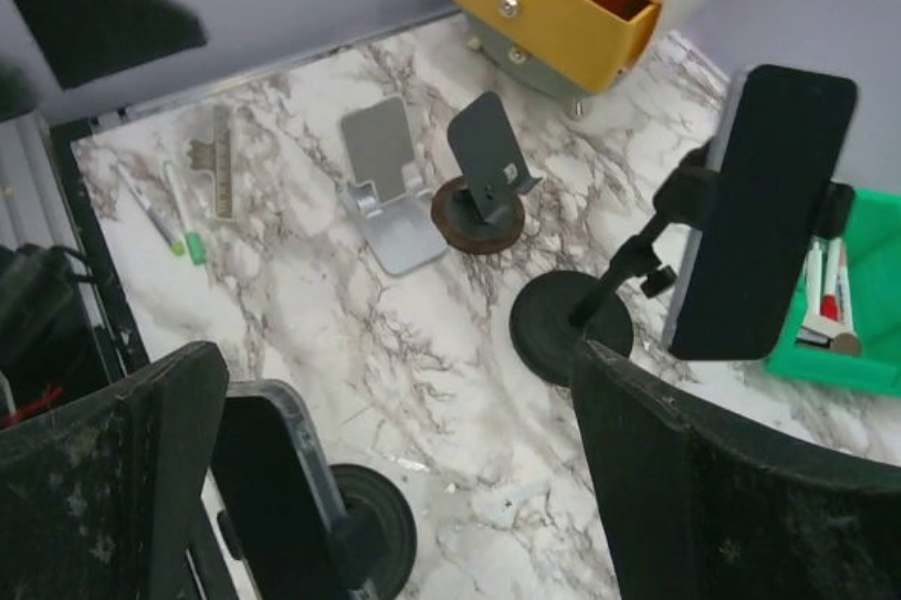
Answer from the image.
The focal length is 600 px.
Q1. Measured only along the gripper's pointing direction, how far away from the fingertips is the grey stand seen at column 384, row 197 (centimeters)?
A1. 32.9 centimeters

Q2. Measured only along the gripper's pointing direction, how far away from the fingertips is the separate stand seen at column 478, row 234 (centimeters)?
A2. 32.7 centimeters

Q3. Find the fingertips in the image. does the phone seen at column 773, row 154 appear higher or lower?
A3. Higher

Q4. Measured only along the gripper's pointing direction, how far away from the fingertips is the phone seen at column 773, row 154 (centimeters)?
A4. 13.9 centimeters

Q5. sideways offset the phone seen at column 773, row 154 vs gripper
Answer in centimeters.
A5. Right 17.2 centimeters

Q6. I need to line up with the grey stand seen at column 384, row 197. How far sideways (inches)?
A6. Left 0.9 inches

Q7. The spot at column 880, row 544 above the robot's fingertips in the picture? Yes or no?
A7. No

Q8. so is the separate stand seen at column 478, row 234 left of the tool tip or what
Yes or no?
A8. No

